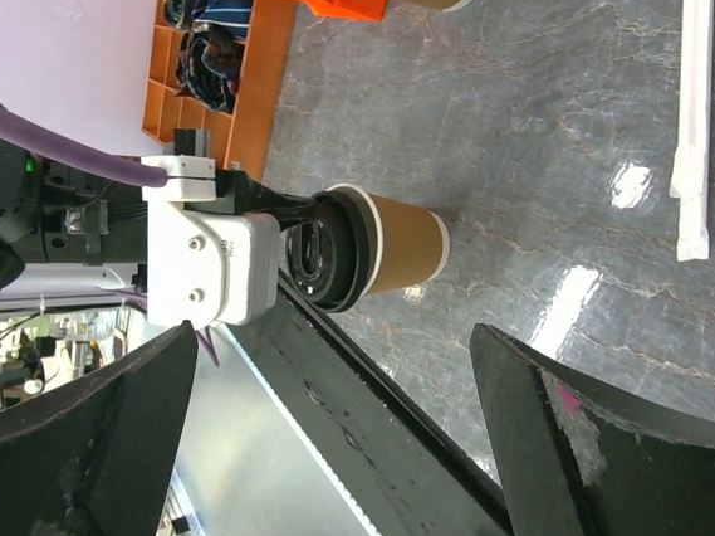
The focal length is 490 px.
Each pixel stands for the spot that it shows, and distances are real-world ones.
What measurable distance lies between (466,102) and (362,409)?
0.980 feet

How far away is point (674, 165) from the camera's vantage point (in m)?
0.28

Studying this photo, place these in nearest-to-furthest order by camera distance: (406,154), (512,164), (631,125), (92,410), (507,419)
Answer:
1. (92,410)
2. (507,419)
3. (631,125)
4. (512,164)
5. (406,154)

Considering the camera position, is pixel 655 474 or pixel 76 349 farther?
pixel 76 349

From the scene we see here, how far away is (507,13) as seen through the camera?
0.36m

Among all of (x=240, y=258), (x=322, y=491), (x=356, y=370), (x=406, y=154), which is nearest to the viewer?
(x=240, y=258)

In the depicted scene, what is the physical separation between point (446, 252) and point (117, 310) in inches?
35.88

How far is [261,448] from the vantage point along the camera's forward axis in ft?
2.09

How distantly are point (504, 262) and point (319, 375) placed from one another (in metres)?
0.26

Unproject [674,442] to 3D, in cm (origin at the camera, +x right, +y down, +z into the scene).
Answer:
(4.1, 2.3, 6.5)

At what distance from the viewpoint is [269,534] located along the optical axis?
0.63 meters

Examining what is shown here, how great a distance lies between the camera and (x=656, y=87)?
0.952 feet

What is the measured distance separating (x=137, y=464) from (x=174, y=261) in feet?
0.30

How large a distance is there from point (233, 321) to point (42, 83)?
769mm

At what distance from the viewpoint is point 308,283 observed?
1.167ft

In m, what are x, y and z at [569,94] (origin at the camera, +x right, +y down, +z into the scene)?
(0.140, -0.114, 0.328)

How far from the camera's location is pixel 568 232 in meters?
0.33

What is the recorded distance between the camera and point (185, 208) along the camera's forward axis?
18.2 cm

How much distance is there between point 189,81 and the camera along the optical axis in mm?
582

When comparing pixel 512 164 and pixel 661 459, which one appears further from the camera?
pixel 512 164

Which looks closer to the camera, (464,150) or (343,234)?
(343,234)

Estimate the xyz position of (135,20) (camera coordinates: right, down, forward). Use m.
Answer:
(-0.358, -0.398, 0.773)

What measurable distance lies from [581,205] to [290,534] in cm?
50.3
